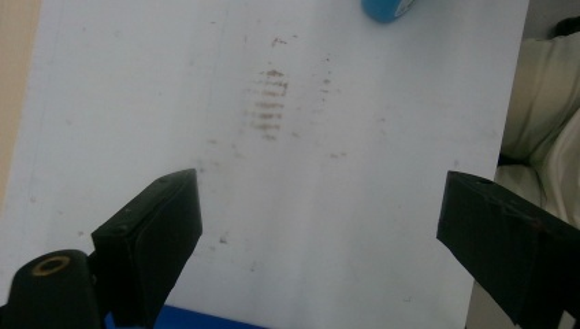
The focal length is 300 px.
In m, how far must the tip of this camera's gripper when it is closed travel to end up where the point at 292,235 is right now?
0.206

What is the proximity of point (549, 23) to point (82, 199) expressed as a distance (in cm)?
137.1

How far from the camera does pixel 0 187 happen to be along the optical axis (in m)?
0.325

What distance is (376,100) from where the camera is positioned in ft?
0.999

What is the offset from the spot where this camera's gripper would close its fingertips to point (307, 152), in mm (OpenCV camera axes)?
(8, -20, 194)

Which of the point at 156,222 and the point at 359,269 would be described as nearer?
the point at 156,222

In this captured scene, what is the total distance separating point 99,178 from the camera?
0.319m

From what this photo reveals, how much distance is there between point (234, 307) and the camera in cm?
31.2

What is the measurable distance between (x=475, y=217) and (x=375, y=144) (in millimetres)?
233

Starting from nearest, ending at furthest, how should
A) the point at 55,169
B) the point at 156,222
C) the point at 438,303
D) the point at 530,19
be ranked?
the point at 156,222 < the point at 438,303 < the point at 55,169 < the point at 530,19

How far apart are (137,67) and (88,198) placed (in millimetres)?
150

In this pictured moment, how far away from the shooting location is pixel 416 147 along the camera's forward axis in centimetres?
30.3

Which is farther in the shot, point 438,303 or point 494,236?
point 438,303

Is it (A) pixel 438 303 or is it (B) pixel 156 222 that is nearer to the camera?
(B) pixel 156 222

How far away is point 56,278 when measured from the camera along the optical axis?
0.179 ft

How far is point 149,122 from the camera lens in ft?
1.038

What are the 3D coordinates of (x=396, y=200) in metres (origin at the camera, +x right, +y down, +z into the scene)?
(0.109, 0.037, 0.304)

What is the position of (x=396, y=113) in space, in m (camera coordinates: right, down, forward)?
(0.109, -0.053, 0.304)

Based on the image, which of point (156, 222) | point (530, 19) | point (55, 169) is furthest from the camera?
point (530, 19)

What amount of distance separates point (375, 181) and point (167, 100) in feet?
0.769

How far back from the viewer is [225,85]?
1.024 feet

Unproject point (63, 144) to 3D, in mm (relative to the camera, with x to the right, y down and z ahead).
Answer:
(-247, -22, 321)

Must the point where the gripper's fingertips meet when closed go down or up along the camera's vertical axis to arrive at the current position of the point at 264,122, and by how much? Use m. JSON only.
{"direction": "up", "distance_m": 0.051}

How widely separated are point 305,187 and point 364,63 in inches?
5.54

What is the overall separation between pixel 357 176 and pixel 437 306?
156 mm

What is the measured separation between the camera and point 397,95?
0.997 ft

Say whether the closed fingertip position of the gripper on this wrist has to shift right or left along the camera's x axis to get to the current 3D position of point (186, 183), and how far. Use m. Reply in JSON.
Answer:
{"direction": "left", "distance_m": 0.038}
